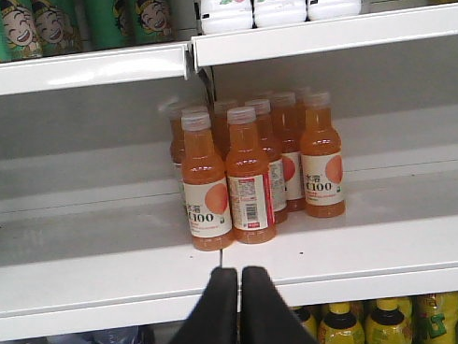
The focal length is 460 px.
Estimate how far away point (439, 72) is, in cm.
82.2
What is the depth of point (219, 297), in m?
0.097
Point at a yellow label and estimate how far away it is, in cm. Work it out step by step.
Location: (437, 314)
Edge pixels: (418, 333), (455, 333)
Span in the image = 455 − 418 = 37 px
True span ≈ 5.8 cm
Distance from the camera = focal length × true span ÷ span in the image = 460 × 5.8 ÷ 37 = 72.1 cm
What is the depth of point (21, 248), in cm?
76.4
